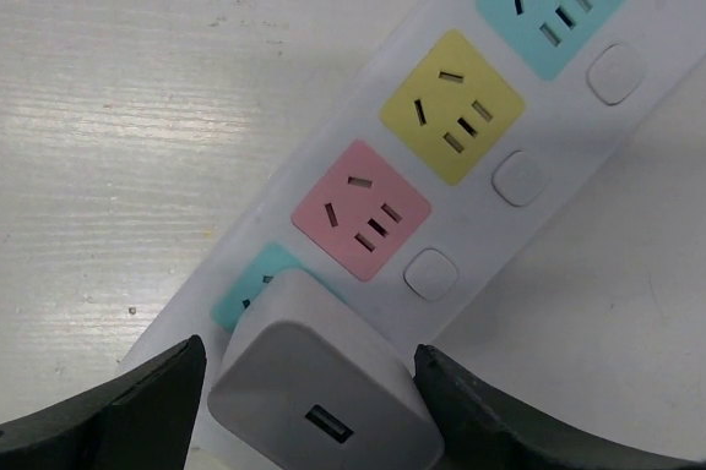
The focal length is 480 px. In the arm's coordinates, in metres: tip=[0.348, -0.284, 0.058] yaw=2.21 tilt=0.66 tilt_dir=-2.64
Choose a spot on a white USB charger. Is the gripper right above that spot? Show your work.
White USB charger: at (322, 410)
Going straight down, the gripper lands at: (307, 353)
Offset right in the image ≈ 0.001 m
Offset up in the image ≈ 0.002 m
Image right, in the arm's axes = (cos(yaw), sin(yaw)) = (cos(2.21), sin(2.21)) = (-0.597, 0.803)
Image up, in the arm's axes = (-sin(yaw), cos(yaw)) = (-0.803, -0.597)
Move = offset right * image right + offset up * image up = 0.001 * (-0.597, 0.803) + 0.002 * (-0.803, -0.597) = (-0.002, 0.000) m
Target = tip + move = (0.348, -0.284) + (-0.002, 0.000) = (0.346, -0.284) m
Length of the move = sqrt((-0.002)^2 + 0.000^2) = 0.002 m
Lined up (within 0.02 m)? 0.002 < 0.02, so yes
